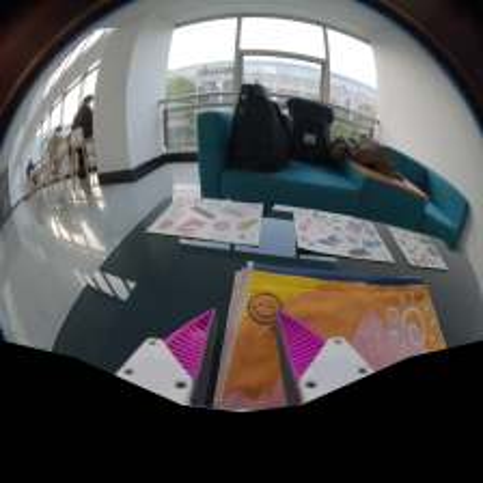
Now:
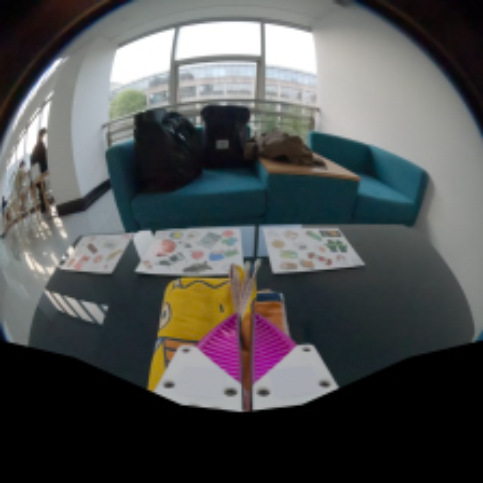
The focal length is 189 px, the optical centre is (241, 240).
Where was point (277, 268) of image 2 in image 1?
[411, 261]
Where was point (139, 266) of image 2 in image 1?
[298, 241]
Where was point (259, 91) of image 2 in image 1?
[324, 93]
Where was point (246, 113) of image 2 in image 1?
[330, 113]
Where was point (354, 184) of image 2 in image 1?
[423, 202]
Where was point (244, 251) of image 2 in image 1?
[386, 243]
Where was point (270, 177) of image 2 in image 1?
[366, 181]
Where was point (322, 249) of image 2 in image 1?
[426, 252]
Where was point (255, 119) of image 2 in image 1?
hidden
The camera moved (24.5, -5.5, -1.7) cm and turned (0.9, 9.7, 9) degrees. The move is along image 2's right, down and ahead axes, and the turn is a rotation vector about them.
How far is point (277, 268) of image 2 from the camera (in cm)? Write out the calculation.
In image 1: (411, 261)
Lens distortion: too large to triangulate
Estimated depth ~ 34.3 cm
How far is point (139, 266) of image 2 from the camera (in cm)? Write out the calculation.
In image 1: (298, 241)
Lens distortion: too large to triangulate
Estimated depth ~ 33.9 cm
